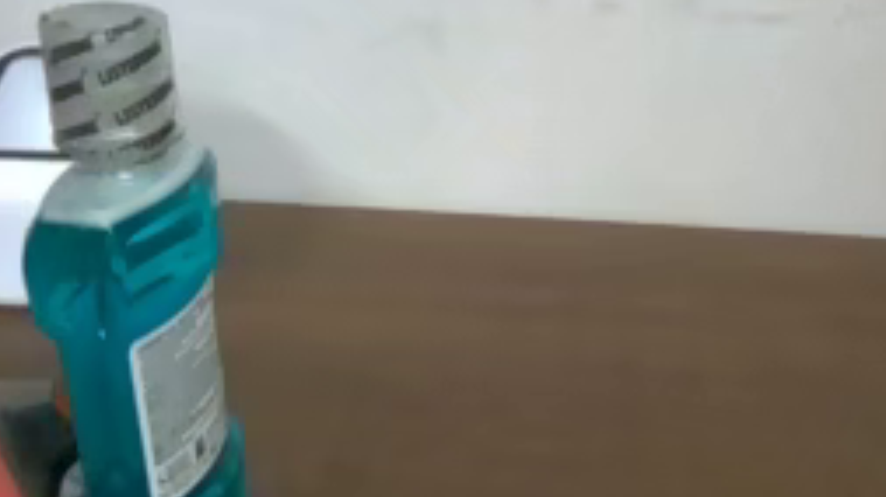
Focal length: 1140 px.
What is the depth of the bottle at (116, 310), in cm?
29.8
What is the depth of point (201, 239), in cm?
31.5
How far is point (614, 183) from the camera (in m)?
0.622
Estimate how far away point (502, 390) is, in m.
0.474
